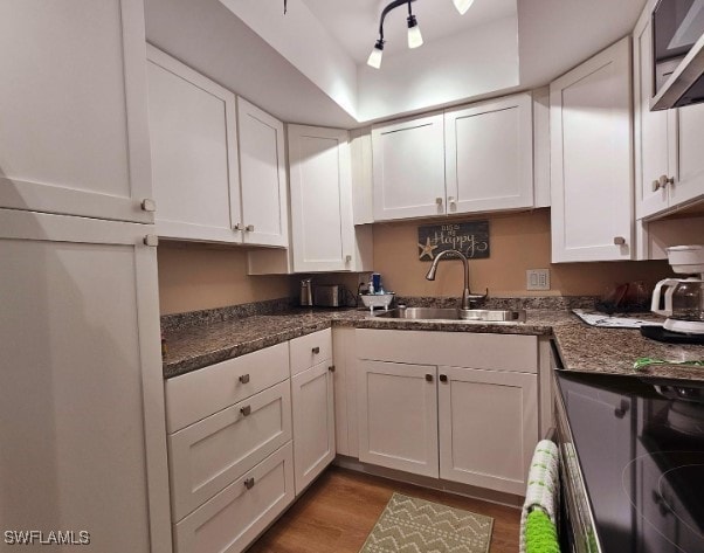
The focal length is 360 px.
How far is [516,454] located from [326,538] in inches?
35.8

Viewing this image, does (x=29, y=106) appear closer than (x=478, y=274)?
Yes

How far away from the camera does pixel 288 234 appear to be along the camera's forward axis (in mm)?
2125

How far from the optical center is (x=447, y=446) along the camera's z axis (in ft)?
5.72

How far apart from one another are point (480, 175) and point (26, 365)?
6.62 feet

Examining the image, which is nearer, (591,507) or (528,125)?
(591,507)

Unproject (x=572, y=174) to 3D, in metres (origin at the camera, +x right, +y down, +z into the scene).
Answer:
(1.05, -0.48, 1.71)

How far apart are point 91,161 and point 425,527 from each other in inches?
71.1

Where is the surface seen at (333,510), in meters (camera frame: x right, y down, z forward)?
(-0.09, 1.11, 1.71)

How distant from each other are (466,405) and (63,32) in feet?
6.21

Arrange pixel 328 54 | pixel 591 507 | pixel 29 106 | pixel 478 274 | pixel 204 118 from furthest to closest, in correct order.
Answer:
pixel 478 274
pixel 328 54
pixel 204 118
pixel 29 106
pixel 591 507

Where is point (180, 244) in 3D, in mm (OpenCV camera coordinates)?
(-855, -158, 1792)

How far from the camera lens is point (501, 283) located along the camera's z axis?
7.29 ft

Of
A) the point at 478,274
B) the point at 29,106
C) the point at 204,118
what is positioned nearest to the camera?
the point at 29,106

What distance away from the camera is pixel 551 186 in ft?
5.94

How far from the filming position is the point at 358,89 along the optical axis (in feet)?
7.25

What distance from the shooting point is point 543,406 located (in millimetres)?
1562

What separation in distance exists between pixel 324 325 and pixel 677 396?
56.5 inches

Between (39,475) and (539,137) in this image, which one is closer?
(39,475)

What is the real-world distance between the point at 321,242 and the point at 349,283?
0.48 m

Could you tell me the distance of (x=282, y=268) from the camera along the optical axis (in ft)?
7.02

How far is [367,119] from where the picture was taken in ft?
7.22

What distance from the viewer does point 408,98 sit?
2.09 meters
